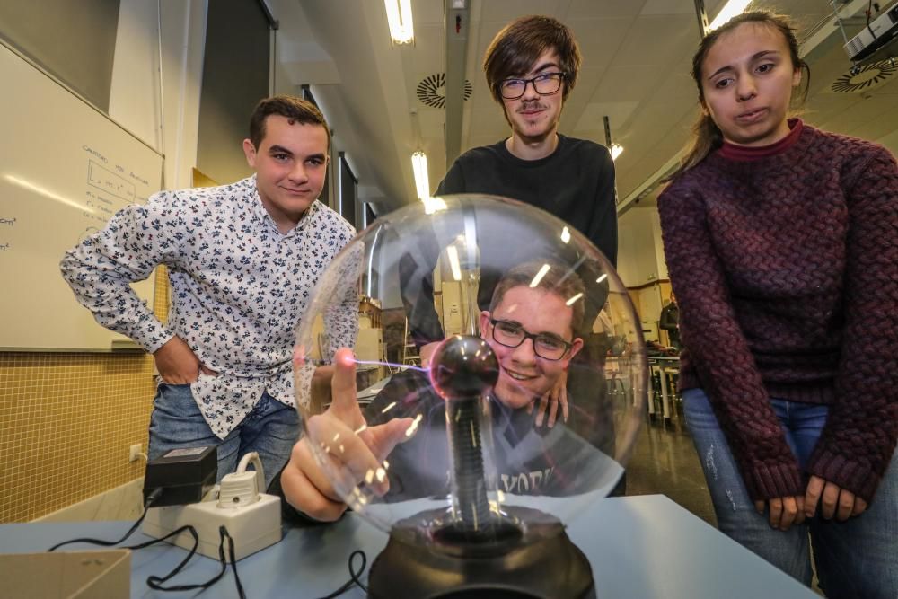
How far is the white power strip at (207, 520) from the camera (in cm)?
51.3
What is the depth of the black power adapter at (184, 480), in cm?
54.5
